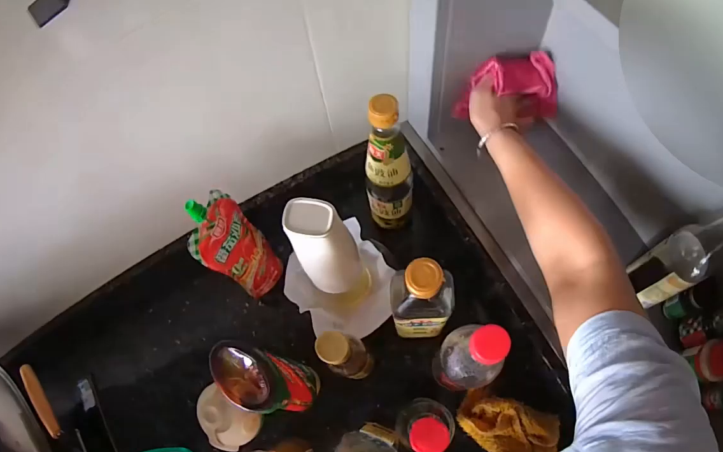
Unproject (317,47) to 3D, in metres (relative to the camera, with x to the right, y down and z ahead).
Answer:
(-0.056, -0.203, 0.417)

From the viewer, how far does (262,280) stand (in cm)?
56.7

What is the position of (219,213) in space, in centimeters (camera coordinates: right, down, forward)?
(-18.0, -1.5, 47.3)

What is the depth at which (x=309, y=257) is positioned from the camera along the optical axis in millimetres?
406

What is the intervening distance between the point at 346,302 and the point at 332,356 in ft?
0.690

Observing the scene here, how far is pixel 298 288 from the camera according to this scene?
0.575 meters

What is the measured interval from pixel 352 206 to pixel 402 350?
0.756 feet

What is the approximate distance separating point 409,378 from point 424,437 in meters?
0.217

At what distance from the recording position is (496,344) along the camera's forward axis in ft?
0.976

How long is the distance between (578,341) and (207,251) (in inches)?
16.58

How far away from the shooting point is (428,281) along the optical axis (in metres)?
0.328

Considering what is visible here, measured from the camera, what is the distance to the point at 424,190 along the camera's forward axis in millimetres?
590

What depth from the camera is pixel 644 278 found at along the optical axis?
40.9cm

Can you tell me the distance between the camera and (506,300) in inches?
19.78

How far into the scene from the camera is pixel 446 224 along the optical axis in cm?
56.6

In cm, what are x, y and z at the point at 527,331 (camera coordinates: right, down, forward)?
(21.7, 14.3, 47.6)
